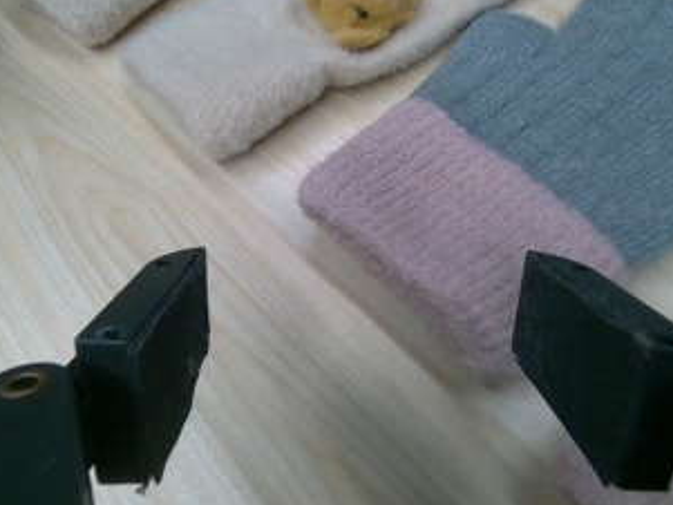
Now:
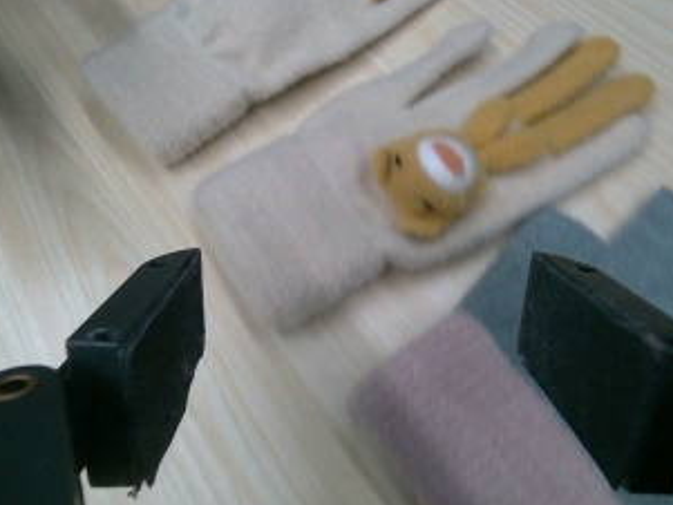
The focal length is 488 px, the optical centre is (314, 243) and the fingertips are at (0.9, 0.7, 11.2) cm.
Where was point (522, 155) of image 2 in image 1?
out of view
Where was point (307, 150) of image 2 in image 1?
out of view
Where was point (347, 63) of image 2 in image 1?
out of view
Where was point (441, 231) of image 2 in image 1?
[380, 39]
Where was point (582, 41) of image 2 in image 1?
out of view
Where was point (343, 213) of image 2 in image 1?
[276, 39]
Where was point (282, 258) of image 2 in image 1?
[215, 81]
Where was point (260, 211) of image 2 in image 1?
[189, 50]
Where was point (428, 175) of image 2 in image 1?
out of view
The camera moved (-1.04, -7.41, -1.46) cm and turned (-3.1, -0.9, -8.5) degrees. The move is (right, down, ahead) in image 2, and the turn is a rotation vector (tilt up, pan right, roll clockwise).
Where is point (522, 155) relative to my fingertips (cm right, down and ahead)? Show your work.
Same point in image 1: out of view, so can't triangulate
Estimated depth ≈ 19.3 cm
Right of the camera = (x - centre x) × depth / focal length = (522 - 314) × 19.3 / 488 = 8.2 cm
Down from the camera = (y - centre y) × depth / focal length = (155 - 243) × 19.3 / 488 = -3.5 cm
From the fingertips = (right, down, depth) - fingertips = (8.2, -3.5, 19.3) - (0.9, 0.7, 11.2) = (7.3, -4.2, 8.1) cm
Between the fingers? no
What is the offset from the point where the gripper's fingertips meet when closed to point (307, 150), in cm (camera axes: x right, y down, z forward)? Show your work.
Same point in image 1: out of view, so can't triangulate
Estimated depth ≈ 20.5 cm
Right of the camera = (x - centre x) × depth / focal length = (307 - 314) × 20.5 / 488 = -0.3 cm
Down from the camera = (y - centre y) × depth / focal length = (150 - 243) × 20.5 / 488 = -3.9 cm
From the fingertips = (right, down, depth) - fingertips = (-0.3, -3.9, 20.5) - (0.9, 0.7, 11.2) = (-1.2, -4.6, 9.3) cm
Between the fingers? no
